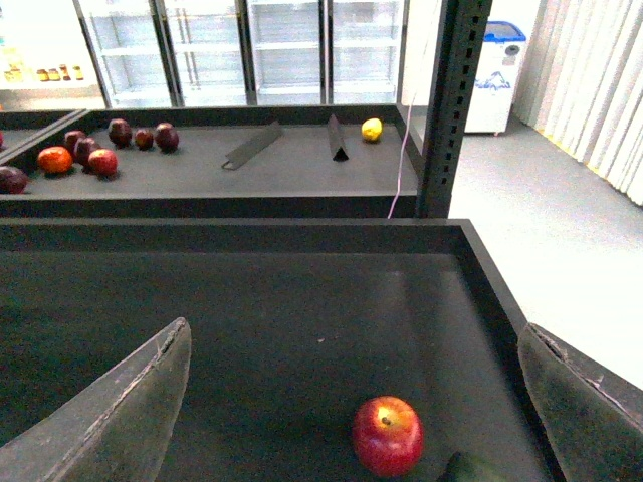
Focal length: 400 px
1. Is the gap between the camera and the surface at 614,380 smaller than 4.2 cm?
No
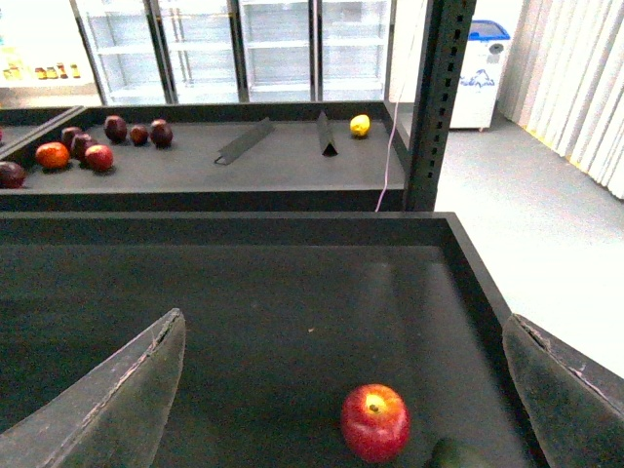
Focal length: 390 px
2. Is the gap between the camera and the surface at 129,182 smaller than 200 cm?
Yes
